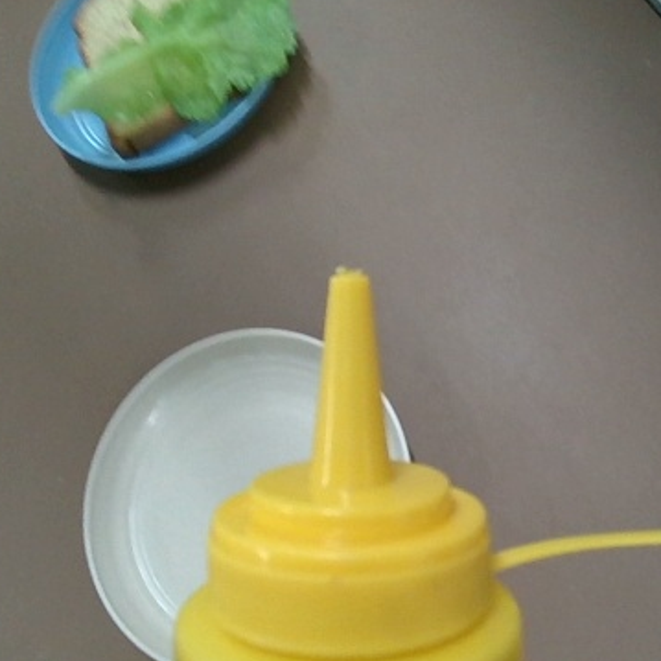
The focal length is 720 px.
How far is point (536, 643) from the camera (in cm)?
37.2
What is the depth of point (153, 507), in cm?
43.0
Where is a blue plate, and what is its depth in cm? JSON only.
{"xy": [76, 133], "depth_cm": 50.6}
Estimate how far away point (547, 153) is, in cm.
44.9
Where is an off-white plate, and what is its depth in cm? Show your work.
Position in the image: (223, 411)
Edges: (103, 598), (281, 329)
Apparent span = sqrt((281 - 103)^2 + (598 - 329)^2) = 323 px
Physical span ≈ 18.4 cm
Distance = focal length * physical span / apparent span = 720 * 18.4 / 323 = 41.0 cm
